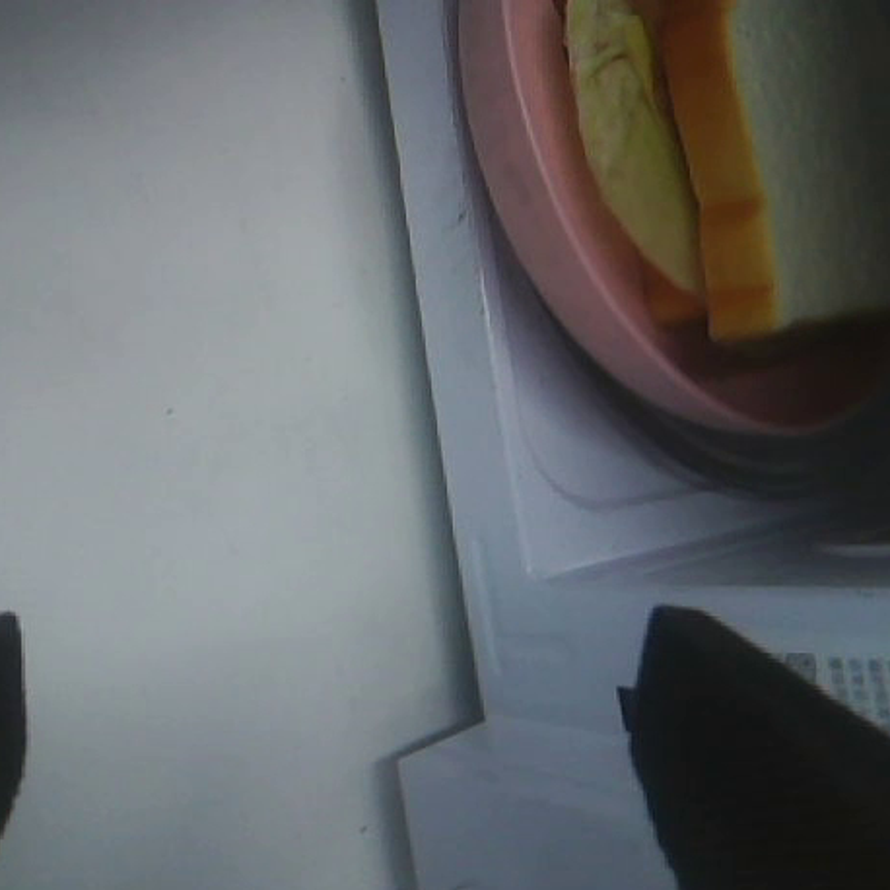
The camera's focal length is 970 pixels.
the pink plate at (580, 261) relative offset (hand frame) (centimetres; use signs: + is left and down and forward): (-6.4, -2.5, +13.7)
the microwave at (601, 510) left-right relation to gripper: right
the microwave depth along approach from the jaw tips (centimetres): 16.0
